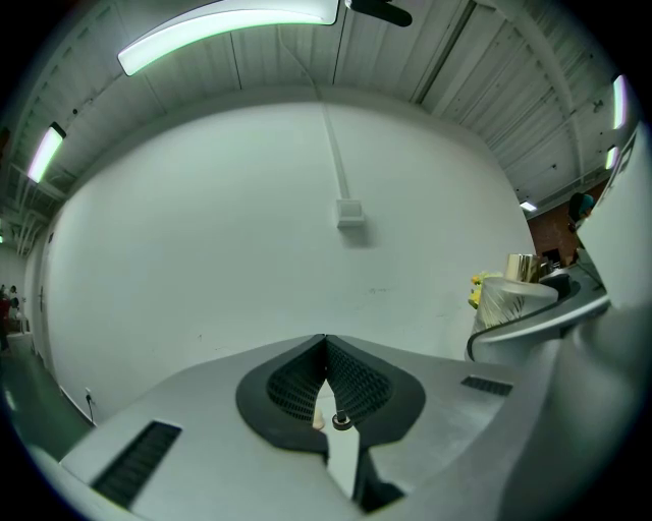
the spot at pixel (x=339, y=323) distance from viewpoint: 44.5 cm
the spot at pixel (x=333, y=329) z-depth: 43.9 cm
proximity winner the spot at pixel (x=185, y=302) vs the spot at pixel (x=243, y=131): The spot at pixel (x=185, y=302)
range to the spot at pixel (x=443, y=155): 72.5 cm
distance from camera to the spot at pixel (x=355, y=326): 44.8 cm
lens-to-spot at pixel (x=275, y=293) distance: 44.2 cm
